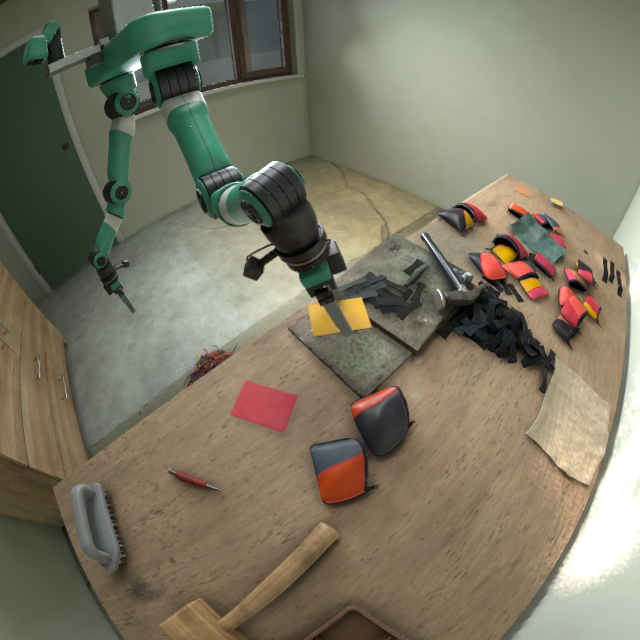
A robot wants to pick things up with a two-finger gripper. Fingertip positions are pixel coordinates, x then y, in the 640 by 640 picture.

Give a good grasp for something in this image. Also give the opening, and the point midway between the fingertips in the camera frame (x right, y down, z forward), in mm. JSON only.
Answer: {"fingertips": [[192, 492], [198, 470]], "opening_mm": 38, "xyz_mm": [-200, 259, 381]}

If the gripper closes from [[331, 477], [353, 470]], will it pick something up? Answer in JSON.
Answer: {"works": false, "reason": "too_narrow"}

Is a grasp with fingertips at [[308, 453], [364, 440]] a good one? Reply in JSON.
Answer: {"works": false, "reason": "blocked"}

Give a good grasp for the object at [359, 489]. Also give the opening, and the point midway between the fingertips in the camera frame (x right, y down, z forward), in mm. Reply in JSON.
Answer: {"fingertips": [[313, 478], [370, 461]], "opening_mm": 90, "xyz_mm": [33, 226, 392]}

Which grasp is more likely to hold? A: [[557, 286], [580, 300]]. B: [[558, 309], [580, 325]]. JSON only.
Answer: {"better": "B", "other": "misses"}

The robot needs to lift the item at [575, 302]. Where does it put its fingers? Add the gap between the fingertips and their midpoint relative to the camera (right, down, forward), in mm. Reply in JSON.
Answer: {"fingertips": [[557, 307], [581, 325]], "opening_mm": 85, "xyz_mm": [634, -8, 537]}

